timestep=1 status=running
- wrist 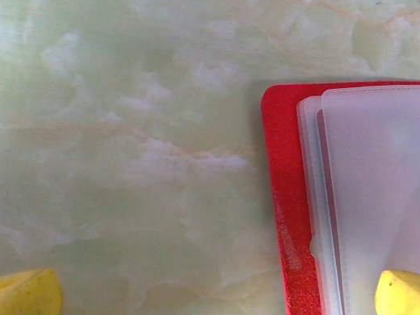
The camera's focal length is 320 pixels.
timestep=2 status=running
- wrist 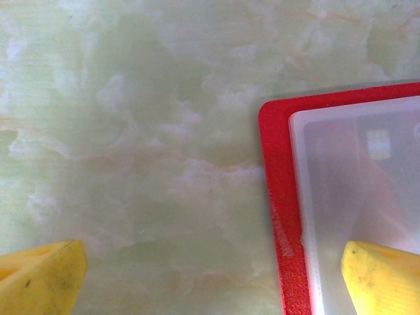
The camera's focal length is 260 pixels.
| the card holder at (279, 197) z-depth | 10.2 cm. |
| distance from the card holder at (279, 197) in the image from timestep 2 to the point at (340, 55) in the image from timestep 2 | 6.3 cm. |
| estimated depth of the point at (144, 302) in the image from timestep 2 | 10.1 cm. |
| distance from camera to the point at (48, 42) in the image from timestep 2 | 10.4 cm. |
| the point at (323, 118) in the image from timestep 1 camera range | 10.7 cm. |
